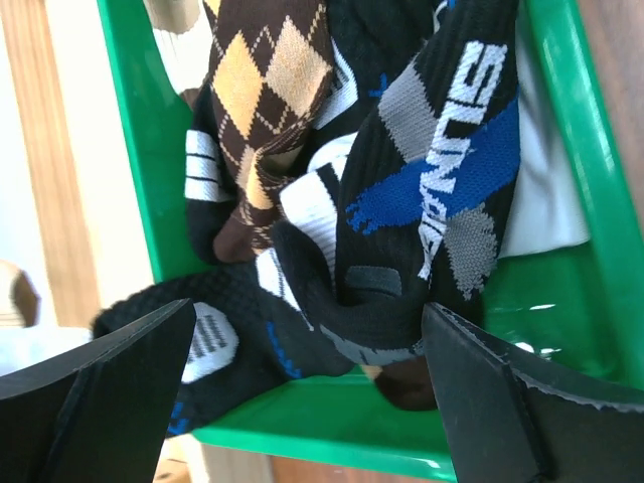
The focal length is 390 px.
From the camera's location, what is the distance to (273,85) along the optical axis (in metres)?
0.20

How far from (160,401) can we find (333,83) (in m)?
0.16

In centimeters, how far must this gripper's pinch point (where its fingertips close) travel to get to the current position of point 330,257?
4.2

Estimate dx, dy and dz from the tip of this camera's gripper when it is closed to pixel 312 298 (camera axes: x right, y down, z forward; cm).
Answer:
(0.2, -0.2, 1.4)

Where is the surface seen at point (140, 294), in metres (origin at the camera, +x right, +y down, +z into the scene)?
(-0.114, 0.030, 0.236)

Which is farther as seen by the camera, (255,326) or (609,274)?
(255,326)

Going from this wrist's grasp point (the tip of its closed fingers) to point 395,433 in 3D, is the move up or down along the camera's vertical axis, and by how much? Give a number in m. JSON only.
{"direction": "down", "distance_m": 0.058}

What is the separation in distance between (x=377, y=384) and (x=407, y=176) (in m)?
0.11

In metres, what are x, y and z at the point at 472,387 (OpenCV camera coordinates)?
(0.036, 0.035, 0.097)

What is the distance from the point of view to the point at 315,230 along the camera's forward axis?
196 millimetres

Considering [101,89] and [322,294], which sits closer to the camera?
[322,294]

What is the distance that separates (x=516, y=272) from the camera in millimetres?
176

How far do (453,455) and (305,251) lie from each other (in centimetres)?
10.1

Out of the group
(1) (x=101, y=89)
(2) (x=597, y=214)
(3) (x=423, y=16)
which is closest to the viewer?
(2) (x=597, y=214)

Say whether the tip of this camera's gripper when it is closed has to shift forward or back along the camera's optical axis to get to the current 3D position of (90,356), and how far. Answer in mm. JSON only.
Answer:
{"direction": "back", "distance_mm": 59}

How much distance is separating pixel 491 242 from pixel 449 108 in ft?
0.17

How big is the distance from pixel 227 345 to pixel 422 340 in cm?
13.8

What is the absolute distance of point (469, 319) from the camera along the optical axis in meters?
0.16

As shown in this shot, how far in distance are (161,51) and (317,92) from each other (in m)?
0.15

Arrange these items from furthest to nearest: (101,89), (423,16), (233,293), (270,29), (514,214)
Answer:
(101,89) → (233,293) → (270,29) → (423,16) → (514,214)

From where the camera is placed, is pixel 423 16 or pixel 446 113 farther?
pixel 423 16

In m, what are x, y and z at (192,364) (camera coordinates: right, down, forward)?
(-0.081, 0.071, 0.232)

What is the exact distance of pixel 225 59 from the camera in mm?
212

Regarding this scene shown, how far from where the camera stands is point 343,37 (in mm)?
184

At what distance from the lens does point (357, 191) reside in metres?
0.15

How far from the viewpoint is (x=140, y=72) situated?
0.26 m

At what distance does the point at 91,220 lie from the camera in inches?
16.76
